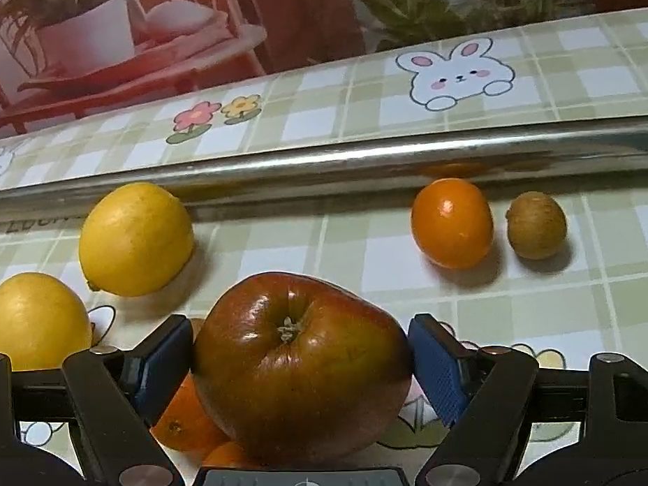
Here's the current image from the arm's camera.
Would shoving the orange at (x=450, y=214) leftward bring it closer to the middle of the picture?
Yes.
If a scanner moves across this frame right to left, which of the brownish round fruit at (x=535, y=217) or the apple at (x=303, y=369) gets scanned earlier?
The brownish round fruit.
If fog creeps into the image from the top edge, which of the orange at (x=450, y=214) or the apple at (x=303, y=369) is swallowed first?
The orange.
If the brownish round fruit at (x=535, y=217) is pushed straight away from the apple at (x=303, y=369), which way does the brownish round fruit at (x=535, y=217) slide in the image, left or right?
Right.
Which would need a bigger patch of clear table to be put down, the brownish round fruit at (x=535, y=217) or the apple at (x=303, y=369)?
The apple.
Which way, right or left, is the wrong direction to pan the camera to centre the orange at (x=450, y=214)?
Left.
